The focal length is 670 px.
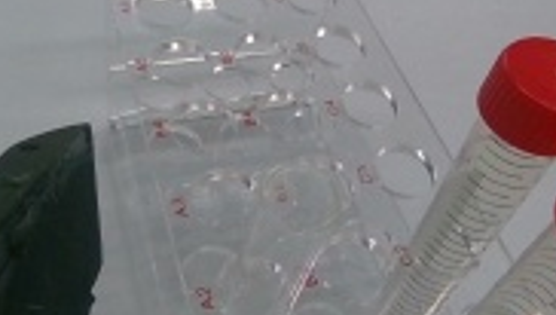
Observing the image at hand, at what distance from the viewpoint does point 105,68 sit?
279 mm

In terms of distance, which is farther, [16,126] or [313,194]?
[16,126]

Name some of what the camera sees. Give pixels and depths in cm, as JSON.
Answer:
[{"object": "taller red-capped tube", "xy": [539, 96], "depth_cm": 11.5}]

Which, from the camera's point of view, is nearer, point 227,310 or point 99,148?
point 227,310

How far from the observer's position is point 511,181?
12.9 cm

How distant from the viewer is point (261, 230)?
0.16 m

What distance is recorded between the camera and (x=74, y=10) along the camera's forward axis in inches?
11.75

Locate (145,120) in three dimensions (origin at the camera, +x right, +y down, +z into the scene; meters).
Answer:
(-0.035, -0.010, 0.174)

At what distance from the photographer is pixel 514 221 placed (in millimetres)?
260

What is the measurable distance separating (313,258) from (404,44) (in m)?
0.19

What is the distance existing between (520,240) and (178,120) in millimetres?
148

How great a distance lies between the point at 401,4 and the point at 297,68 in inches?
6.47

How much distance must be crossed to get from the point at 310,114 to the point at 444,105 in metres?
0.13

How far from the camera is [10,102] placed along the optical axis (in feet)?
0.85

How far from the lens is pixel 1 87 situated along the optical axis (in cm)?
26.3

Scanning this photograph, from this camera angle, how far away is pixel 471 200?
13.6 centimetres

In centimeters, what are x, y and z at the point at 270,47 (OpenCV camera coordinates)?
(-0.2, -3.3, 19.8)
